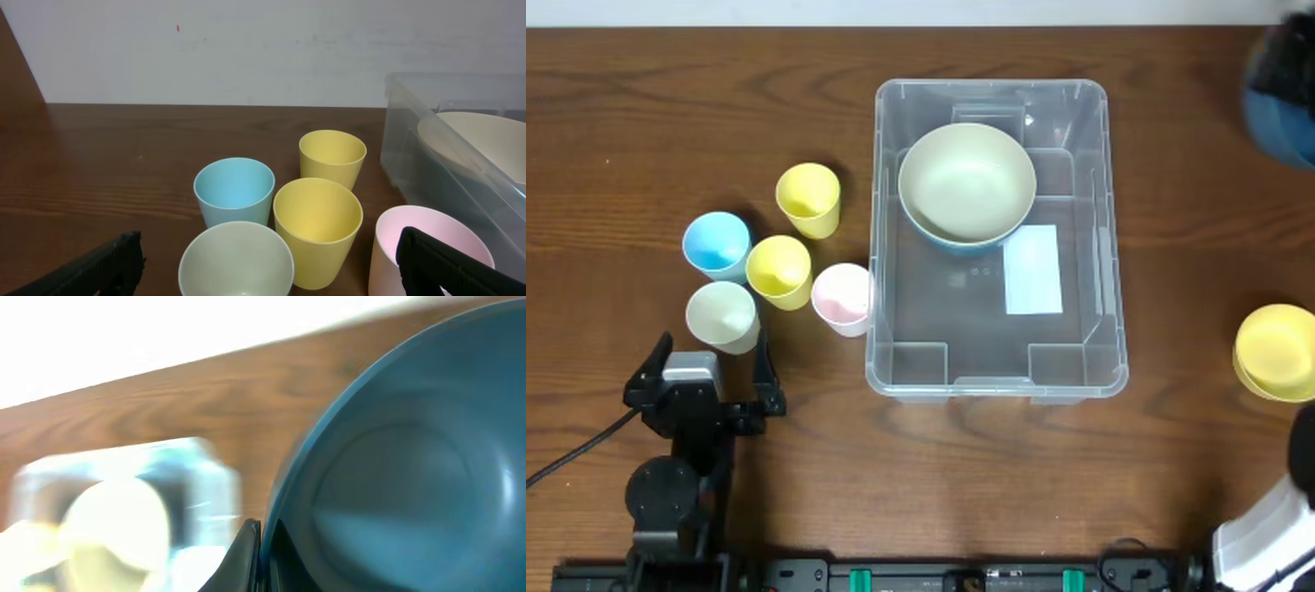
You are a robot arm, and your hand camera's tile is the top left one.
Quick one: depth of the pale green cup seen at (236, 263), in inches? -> The pale green cup seen at (236, 263) sits about 9 in away.
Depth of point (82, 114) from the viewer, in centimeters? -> I'd estimate 57 cm.
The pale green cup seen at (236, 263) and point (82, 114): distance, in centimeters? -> ~54 cm
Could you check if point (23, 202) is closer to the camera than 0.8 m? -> Yes
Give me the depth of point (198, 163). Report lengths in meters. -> 0.42 m, roughly.
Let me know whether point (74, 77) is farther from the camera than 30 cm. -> Yes
